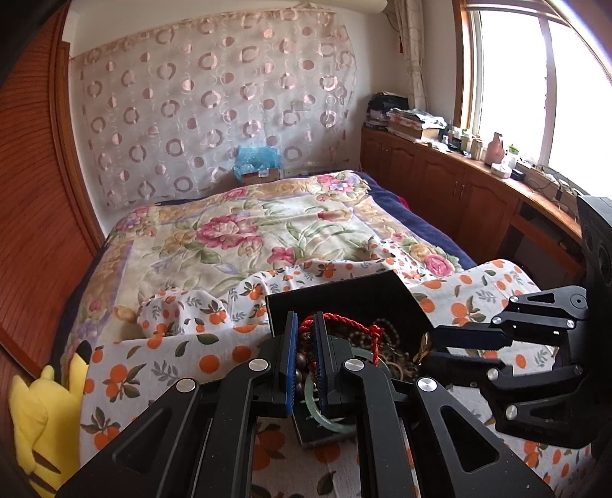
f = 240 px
| spatial distance the cluttered wooden cabinet seen at (459,180) to the floral quilt seen at (229,229) | 1.31m. |
| depth of the spot at (282,163) | 1.86m. |
| camera-to-floral quilt seen at (229,229) distance | 0.93m. |
| camera range to the box seen at (344,295) | 0.22m. |
| the spot at (466,316) distance from viewpoint | 0.24m. |
| estimated depth of the cluttered wooden cabinet seen at (459,180) | 1.14m. |
| sensor-to-spot at (495,212) distance | 0.96m. |
| camera-to-spot at (408,189) distance | 1.60m. |
